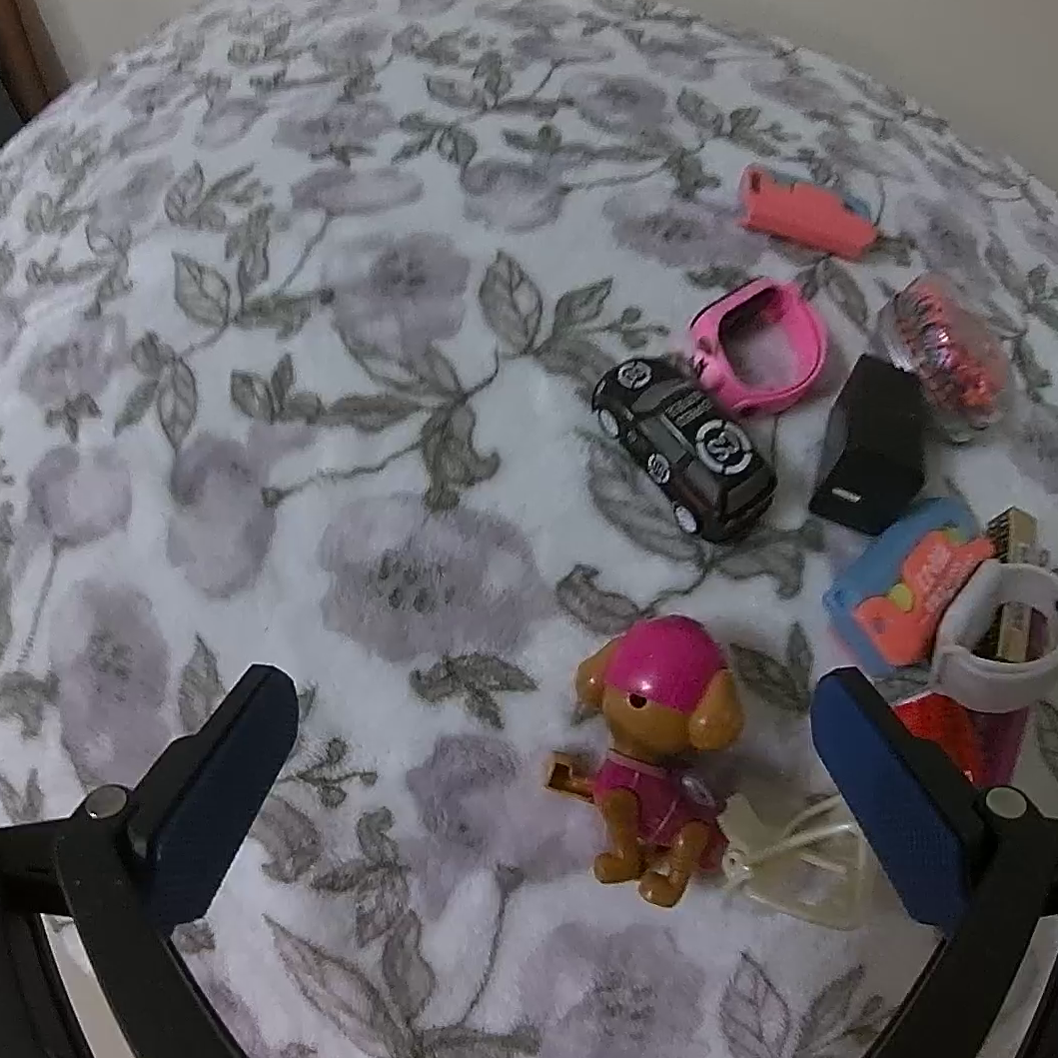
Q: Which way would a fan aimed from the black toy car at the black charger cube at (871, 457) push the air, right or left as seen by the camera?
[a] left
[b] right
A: b
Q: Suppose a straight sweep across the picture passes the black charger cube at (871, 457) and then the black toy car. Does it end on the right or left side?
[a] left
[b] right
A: a
